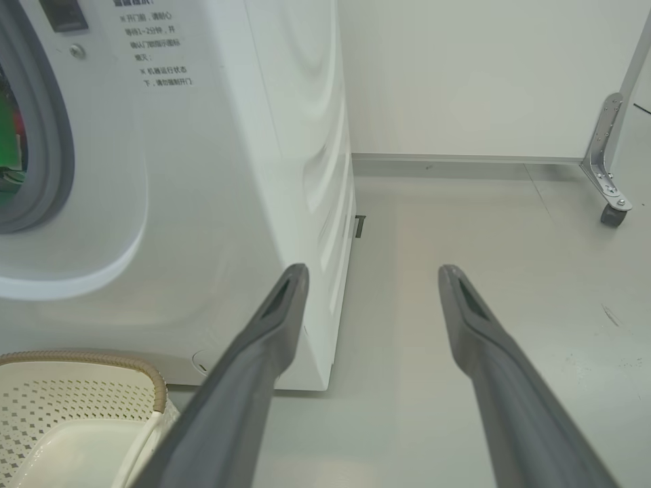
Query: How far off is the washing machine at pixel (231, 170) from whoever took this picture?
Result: about 24.1 centimeters
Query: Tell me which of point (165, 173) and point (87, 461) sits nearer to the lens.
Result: point (165, 173)
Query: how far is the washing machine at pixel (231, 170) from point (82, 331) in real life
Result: about 31.6 centimeters
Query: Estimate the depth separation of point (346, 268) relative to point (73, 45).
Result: about 42.8 centimeters
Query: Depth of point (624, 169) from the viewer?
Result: about 82.6 centimeters
